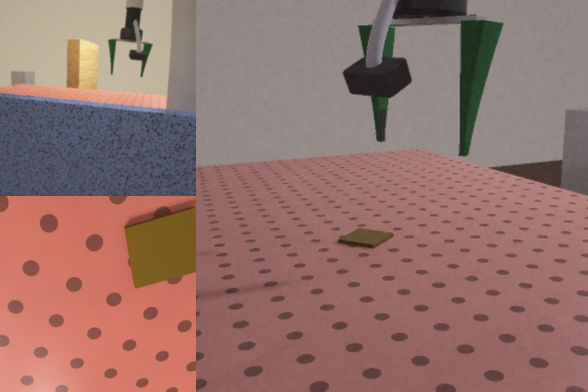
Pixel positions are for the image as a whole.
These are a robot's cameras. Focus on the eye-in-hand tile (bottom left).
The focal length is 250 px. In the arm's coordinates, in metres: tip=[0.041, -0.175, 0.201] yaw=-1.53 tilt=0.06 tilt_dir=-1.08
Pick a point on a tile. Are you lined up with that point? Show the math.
Tile: at (163, 247)
Spot straight below the gripper: (65, 270)
Error right in the picture ~ 0.070 m
Error up in the picture ~ 0.018 m
Picture right, in the arm's axes = (cos(yaw), sin(yaw)) = (cos(-1.53), sin(-1.53)) = (0.041, -0.999)
Picture up, in the arm's axes = (-sin(yaw), cos(yaw)) = (0.999, 0.041)
Move = error right * picture right + error up * picture up = 0.070 * (0.041, -0.999) + 0.018 * (0.999, 0.041) = (0.021, -0.069) m
Target = tip + move = (0.041, -0.175) + (0.021, -0.069) = (0.062, -0.244) m
Length of the move = sqrt(0.021**2 + (-0.069)**2) = 0.072 m
Lined up (within 0.02 m)? 0.072 >= 0.02, so no
